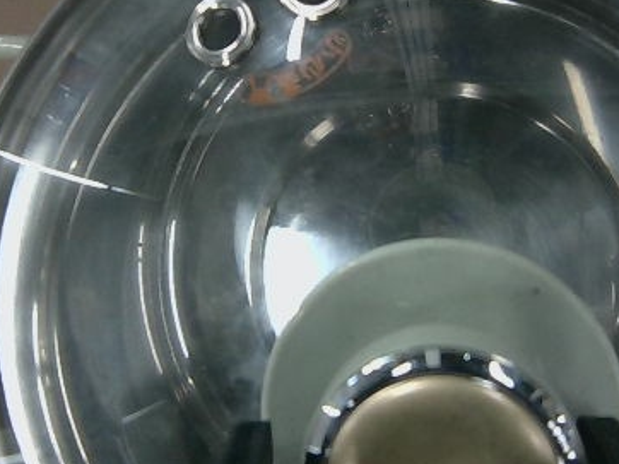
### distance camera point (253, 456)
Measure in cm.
14.4 cm

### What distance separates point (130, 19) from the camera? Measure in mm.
192 mm

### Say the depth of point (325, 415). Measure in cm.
12.9 cm

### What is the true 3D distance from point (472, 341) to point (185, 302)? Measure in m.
0.136 m

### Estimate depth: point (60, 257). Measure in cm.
21.0 cm

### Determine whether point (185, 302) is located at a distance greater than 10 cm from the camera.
Yes

